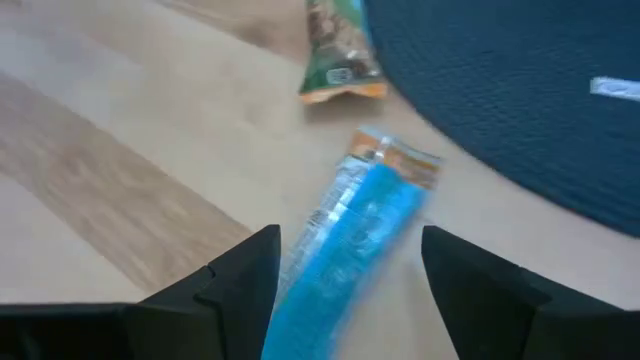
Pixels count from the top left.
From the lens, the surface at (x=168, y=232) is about 15 centimetres away.
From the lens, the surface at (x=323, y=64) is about 16 centimetres away.
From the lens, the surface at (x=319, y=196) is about 15 centimetres away.
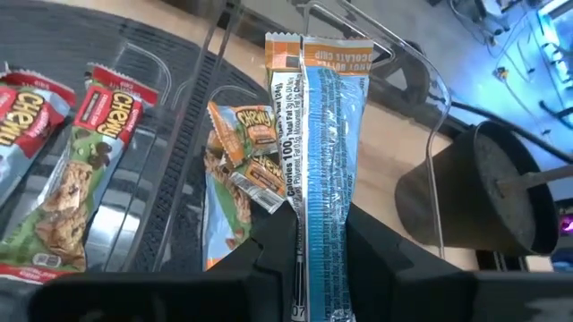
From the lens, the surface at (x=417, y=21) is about 250 centimetres away.
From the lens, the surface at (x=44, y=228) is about 14 centimetres away.
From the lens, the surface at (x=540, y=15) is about 383 centimetres away.
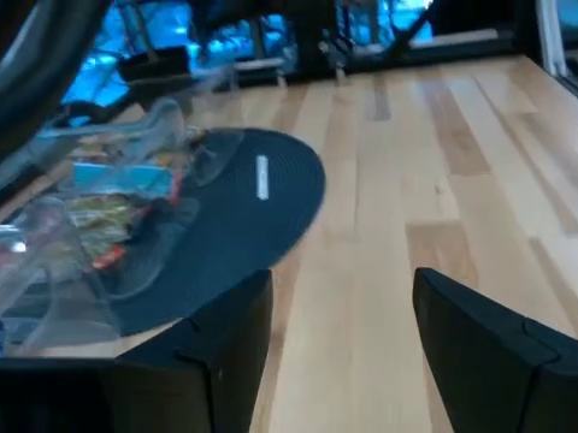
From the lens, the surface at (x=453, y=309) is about 8 centimetres away.
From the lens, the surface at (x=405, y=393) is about 22 centimetres away.
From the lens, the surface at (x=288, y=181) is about 43 centimetres away.
